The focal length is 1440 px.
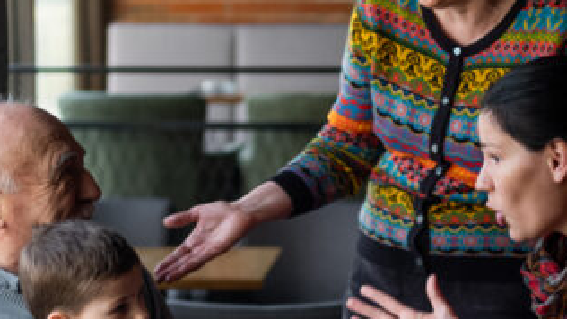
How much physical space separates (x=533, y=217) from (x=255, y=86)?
6121 mm

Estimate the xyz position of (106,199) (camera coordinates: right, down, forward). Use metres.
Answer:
(-0.51, 0.12, 4.17)

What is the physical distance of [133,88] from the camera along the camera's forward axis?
810cm

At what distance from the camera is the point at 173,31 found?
801 centimetres

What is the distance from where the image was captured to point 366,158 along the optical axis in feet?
8.14

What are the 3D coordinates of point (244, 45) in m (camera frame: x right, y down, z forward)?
(-0.21, -0.62, 7.93)

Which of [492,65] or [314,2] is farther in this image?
[314,2]

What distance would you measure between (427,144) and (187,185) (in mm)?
3480

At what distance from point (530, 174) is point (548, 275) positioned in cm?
16

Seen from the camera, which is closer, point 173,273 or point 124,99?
point 173,273

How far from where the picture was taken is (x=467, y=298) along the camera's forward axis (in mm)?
2311

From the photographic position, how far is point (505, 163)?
189 cm

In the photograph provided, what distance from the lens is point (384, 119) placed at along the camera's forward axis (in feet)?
7.76

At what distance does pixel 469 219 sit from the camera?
2288 millimetres

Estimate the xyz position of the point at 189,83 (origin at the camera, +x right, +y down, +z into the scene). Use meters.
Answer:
(-0.52, -0.42, 7.98)

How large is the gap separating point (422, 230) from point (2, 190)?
2.29 ft

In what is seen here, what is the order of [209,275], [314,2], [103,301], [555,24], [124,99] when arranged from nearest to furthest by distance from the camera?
[103,301] → [555,24] → [209,275] → [124,99] → [314,2]

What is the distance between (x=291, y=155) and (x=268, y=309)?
3.07 meters

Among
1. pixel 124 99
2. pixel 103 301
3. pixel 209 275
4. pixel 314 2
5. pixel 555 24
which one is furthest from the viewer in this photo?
pixel 314 2

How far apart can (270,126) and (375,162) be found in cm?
229

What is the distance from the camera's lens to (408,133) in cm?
232

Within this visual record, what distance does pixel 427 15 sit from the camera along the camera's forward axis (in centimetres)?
233

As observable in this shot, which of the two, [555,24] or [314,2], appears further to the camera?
[314,2]
